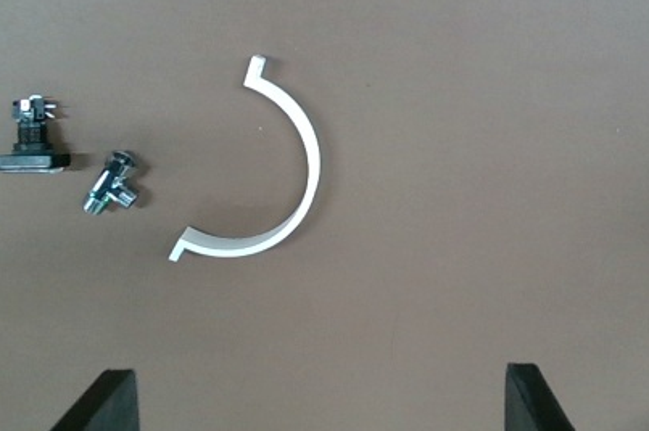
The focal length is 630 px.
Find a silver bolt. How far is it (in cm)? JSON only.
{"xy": [110, 184], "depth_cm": 53.6}
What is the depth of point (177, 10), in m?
0.52
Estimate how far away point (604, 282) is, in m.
0.56
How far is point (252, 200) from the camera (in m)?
0.55
